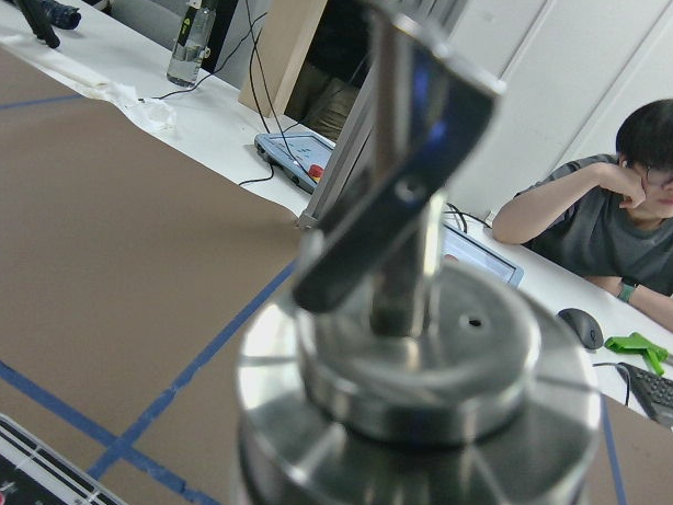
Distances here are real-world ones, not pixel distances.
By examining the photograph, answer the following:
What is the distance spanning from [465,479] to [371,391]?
0.082ft

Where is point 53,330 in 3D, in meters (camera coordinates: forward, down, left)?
(0.377, 0.058, 0.211)

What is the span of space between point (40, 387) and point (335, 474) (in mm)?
308

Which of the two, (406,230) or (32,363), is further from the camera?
(32,363)

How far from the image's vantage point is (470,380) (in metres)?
0.107

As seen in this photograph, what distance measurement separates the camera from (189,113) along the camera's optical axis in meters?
1.101

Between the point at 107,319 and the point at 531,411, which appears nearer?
the point at 531,411

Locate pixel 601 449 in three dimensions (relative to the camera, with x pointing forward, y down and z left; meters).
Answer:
(0.535, 0.209, -0.281)

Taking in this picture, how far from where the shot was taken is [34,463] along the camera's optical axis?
0.903 ft

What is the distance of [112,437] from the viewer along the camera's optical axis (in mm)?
328

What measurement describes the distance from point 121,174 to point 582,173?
963mm

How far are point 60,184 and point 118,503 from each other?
0.367 metres

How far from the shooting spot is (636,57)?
2.050 m

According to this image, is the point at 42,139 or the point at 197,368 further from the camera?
the point at 42,139

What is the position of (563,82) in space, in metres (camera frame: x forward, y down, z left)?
(2.151, -0.721, -0.965)

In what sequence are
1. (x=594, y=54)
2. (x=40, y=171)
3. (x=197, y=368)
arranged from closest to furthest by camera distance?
(x=197, y=368) → (x=40, y=171) → (x=594, y=54)

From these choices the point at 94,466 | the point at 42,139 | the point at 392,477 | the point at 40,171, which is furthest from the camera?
the point at 42,139

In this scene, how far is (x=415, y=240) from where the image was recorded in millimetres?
109

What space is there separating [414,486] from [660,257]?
1.392 m

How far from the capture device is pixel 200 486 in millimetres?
326

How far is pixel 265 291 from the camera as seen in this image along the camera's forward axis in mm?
522

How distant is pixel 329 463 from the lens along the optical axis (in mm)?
104
